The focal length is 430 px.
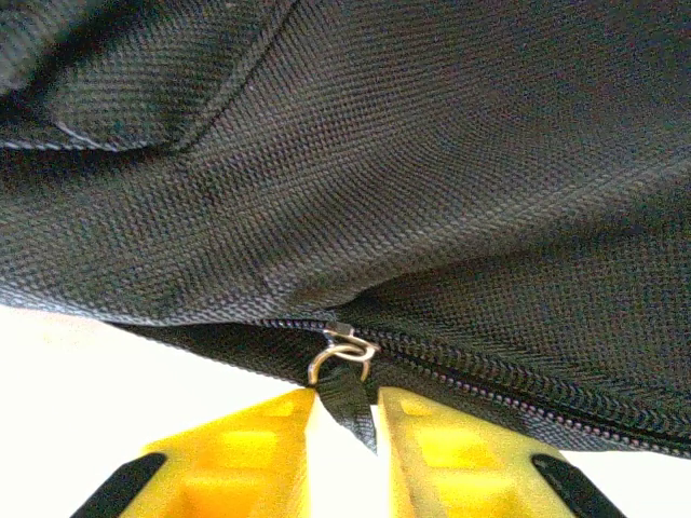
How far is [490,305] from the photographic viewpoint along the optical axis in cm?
9.4

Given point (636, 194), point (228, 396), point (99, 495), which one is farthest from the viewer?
point (228, 396)

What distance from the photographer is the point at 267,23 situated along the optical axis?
0.098 meters

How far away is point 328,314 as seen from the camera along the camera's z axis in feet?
0.302

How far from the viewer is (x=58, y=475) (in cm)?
18.3

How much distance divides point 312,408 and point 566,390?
0.054 meters

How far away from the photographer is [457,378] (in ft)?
0.301

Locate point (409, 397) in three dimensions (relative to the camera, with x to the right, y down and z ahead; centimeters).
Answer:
(1.3, 2.8, 8.5)

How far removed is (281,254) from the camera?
0.285 feet

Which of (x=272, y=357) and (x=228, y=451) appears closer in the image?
(x=228, y=451)

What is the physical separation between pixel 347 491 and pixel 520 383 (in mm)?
113

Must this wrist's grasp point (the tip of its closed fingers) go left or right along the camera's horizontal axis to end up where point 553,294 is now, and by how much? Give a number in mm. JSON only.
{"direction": "right", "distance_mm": 45}

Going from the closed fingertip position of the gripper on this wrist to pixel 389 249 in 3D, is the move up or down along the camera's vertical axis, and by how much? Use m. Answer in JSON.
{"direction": "up", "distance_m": 0.035}

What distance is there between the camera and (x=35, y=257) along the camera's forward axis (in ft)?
0.259

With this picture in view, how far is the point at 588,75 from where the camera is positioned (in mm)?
103

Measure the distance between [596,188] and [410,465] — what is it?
0.217ft

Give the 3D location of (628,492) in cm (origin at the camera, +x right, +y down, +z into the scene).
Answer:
(10.7, 8.8, 15.8)

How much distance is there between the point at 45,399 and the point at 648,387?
21.7cm

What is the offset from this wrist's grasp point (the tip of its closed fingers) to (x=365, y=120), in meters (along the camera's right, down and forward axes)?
(0.004, -0.065, 0.003)

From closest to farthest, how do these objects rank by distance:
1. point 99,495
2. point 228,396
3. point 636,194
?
point 99,495, point 636,194, point 228,396

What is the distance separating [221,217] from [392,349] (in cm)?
4.6

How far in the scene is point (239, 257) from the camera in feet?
0.287

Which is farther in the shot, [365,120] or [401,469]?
[365,120]

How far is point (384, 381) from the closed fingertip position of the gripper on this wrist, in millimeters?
10

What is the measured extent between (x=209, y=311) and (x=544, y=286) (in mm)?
72

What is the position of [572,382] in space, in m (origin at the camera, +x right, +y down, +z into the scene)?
(0.049, 0.026, 0.090)
